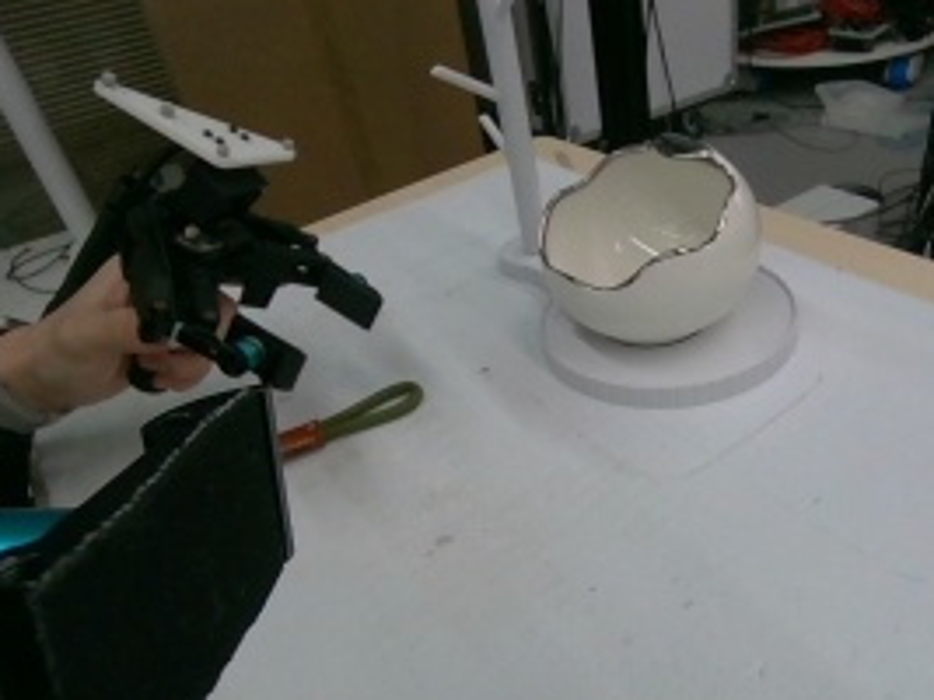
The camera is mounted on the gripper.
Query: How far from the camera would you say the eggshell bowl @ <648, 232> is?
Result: 50.1 cm.
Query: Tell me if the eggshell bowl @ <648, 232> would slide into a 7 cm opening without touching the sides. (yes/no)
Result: No.
